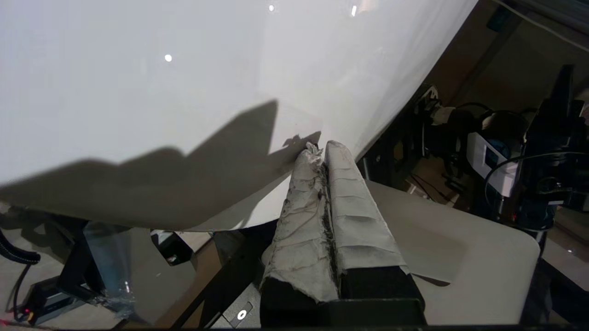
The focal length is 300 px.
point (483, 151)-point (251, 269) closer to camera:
point (251, 269)
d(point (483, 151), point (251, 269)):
428 mm
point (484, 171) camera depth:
505 mm
